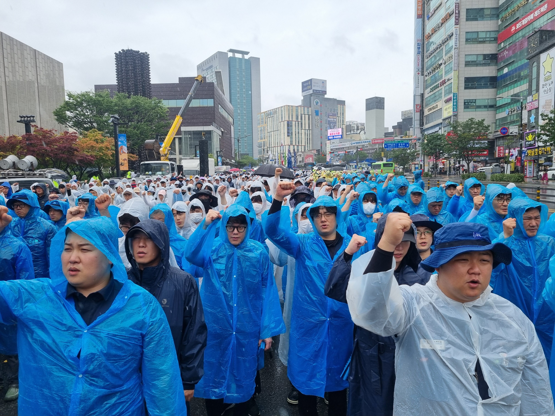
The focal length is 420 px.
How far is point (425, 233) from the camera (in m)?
2.984
